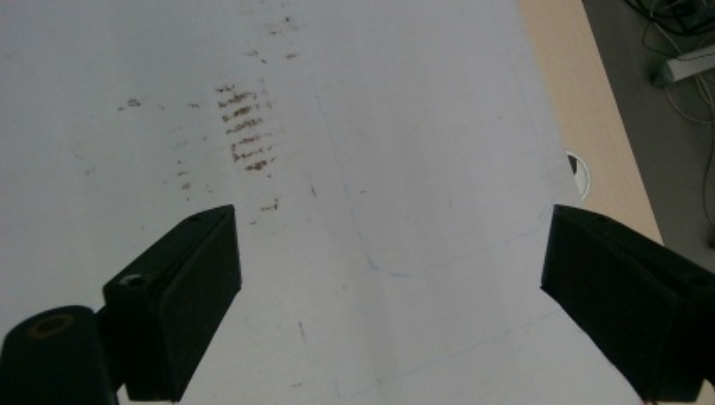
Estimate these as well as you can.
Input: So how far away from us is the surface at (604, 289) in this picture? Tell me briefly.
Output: That's 7.8 cm.
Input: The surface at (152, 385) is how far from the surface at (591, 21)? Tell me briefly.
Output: 139.5 cm
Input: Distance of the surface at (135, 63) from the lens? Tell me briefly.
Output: The surface at (135, 63) sits about 27.9 cm away.
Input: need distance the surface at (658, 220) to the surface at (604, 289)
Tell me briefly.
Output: Just about 129.2 cm.
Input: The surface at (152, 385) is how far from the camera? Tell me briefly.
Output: The depth is 6.6 cm.
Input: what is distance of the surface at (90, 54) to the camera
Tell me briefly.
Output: 27.4 cm, roughly.
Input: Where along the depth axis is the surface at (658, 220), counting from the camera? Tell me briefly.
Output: 106.6 cm from the camera.
